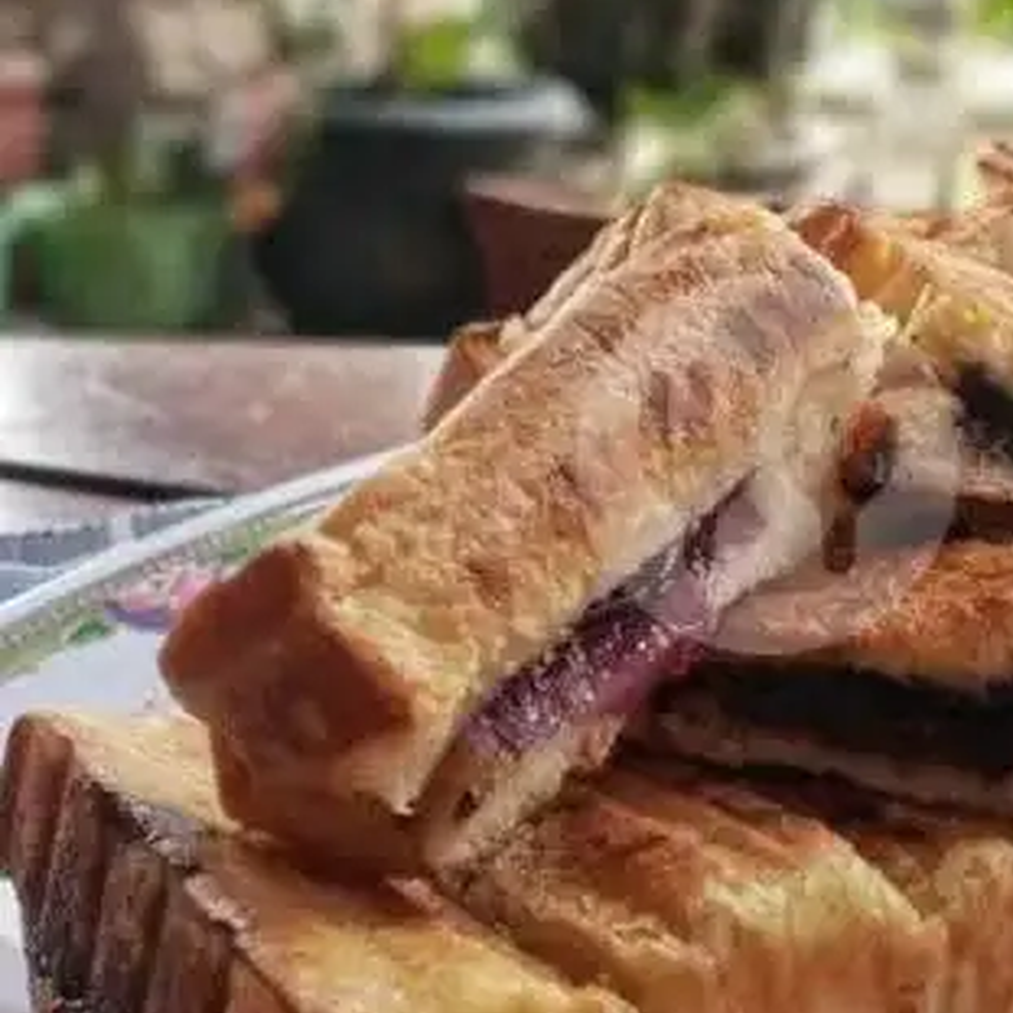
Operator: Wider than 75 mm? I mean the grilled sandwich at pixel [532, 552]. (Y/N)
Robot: N.
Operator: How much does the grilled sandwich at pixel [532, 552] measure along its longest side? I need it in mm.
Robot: 95
